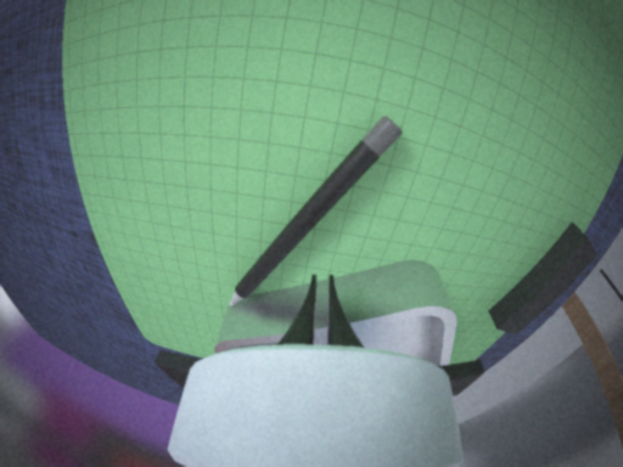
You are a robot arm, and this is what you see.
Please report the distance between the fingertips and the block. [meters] Close to 0.165 m.
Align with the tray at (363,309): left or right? Right, I think.
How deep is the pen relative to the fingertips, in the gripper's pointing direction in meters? 0.018 m from the fingertips.
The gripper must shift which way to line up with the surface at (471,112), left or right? Should be right.
